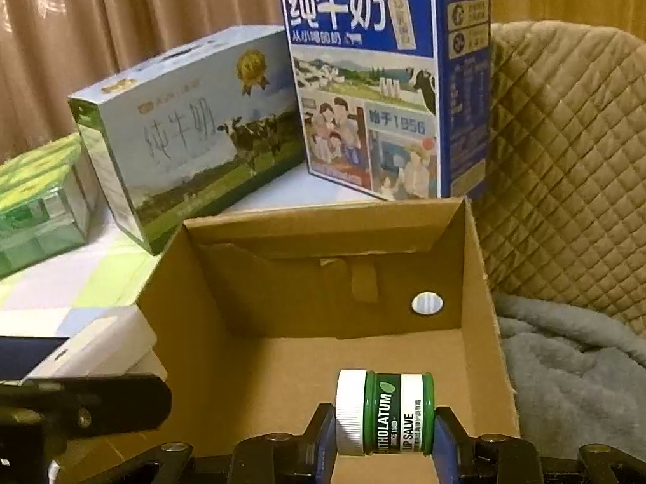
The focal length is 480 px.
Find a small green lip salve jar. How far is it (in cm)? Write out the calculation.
Pixel: (383, 413)
Edges: (336, 412), (433, 412)
Apparent size = 433 - 336 = 97 px
Physical size ≈ 2.8 cm
Distance = focal length · physical size / apparent size = 480 · 2.8 / 97 = 13.9 cm
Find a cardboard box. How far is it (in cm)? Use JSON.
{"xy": [390, 46], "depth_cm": 41.7}
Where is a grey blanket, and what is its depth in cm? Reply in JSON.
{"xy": [581, 373], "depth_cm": 64.0}
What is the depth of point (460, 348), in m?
0.39
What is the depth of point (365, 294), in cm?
37.1
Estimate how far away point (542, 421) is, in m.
0.58
